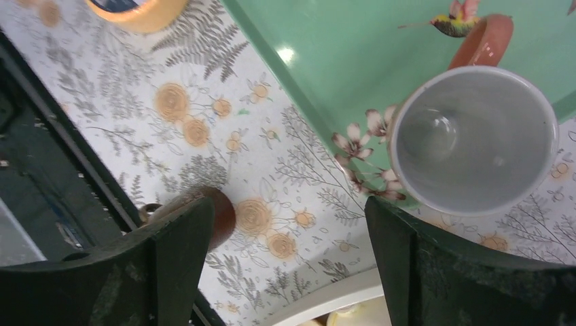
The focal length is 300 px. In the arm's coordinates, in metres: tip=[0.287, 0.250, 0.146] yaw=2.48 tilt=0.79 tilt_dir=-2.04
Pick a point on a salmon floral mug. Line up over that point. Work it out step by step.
Salmon floral mug: at (473, 123)
Spot straight below the gripper: (318, 169)
Offset right in the image ≈ 0.121 m
Offset up in the image ≈ 0.041 m
Image right, in the arm's axes = (cos(yaw), sin(yaw)) = (cos(2.48), sin(2.48)) = (-0.789, 0.614)
Image up, in the arm's axes = (-sin(yaw), cos(yaw)) = (-0.614, -0.789)
Move = offset right × image right + offset up × image up = 0.121 × (-0.789, 0.614) + 0.041 × (-0.614, -0.789) = (-0.121, 0.042) m
Goal = tip + move = (0.287, 0.250) + (-0.121, 0.042) = (0.166, 0.292) m
Length of the move = √((-0.121)² + 0.042²) = 0.128 m
Already lined up (within 0.02 m)? 0.128 ≥ 0.02, so no
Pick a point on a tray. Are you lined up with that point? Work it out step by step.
Tray: at (348, 64)
Spot straight below the gripper: (318, 169)
Offset right in the image ≈ 0.028 m
Offset up in the image ≈ 0.096 m
Image right, in the arm's axes = (cos(yaw), sin(yaw)) = (cos(2.48), sin(2.48)) = (-0.789, 0.614)
Image up, in the arm's axes = (-sin(yaw), cos(yaw)) = (-0.614, -0.789)
Move = offset right × image right + offset up × image up = 0.028 × (-0.789, 0.614) + 0.096 × (-0.614, -0.789) = (-0.081, -0.059) m
Goal = tip + move = (0.287, 0.250) + (-0.081, -0.059) = (0.206, 0.191) m
Length of the move = √((-0.081)² + (-0.059)²) = 0.100 m
Lined up (within 0.02 m)? 0.100 ≥ 0.02, so no
